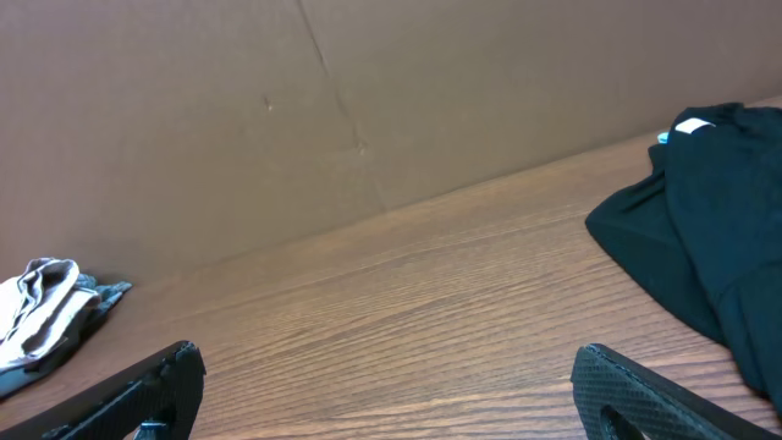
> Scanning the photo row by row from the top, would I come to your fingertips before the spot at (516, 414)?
yes
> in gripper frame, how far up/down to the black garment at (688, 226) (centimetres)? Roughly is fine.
8 centimetres down
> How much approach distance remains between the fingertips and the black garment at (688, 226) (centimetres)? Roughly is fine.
~24 centimetres
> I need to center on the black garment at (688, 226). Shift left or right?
right
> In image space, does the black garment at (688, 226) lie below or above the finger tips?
above
